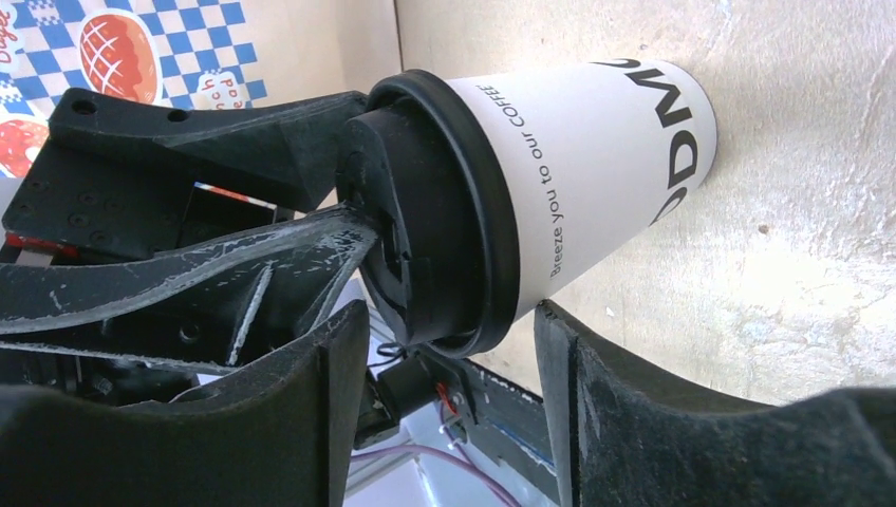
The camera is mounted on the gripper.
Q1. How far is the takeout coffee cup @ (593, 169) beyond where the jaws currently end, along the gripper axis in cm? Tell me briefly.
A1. The takeout coffee cup @ (593, 169) is 2.0 centimeters ahead.

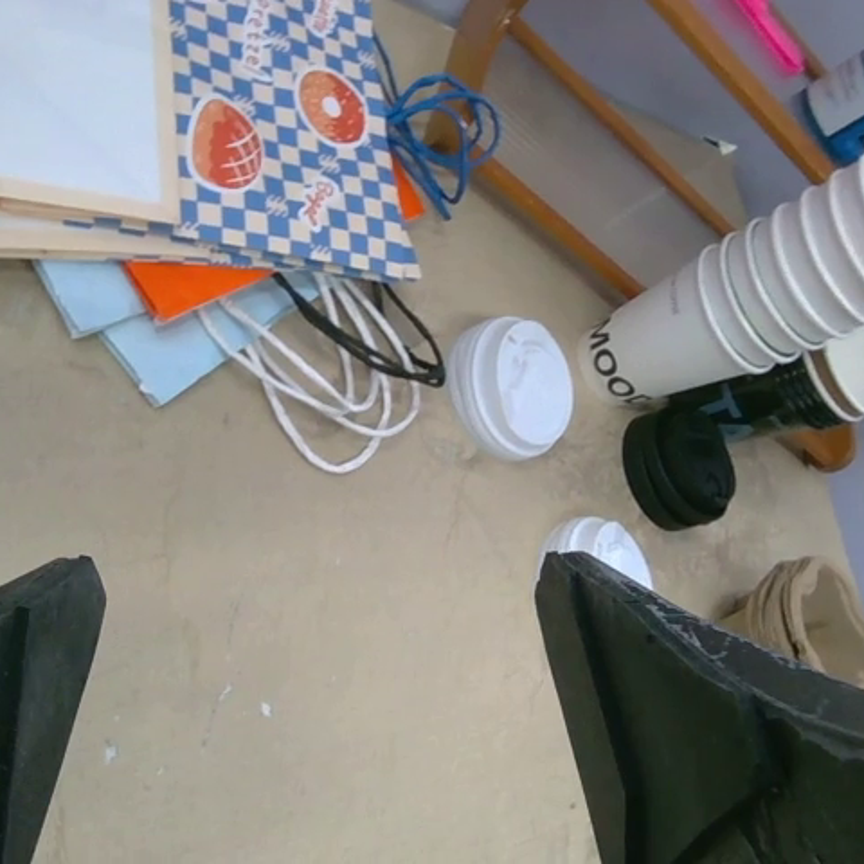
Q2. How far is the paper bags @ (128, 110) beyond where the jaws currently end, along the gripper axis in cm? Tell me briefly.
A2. The paper bags @ (128, 110) is 27.1 centimeters ahead.

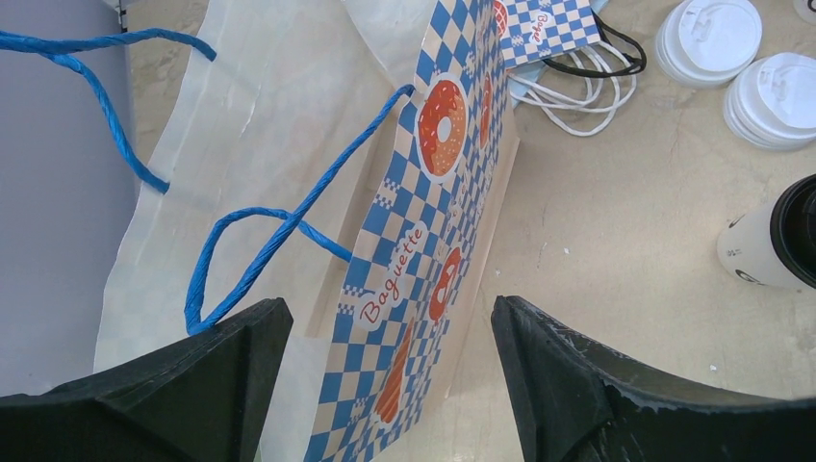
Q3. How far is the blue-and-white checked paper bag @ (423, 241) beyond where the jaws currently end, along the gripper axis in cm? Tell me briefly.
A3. The blue-and-white checked paper bag @ (423, 241) is 5.4 centimeters ahead.

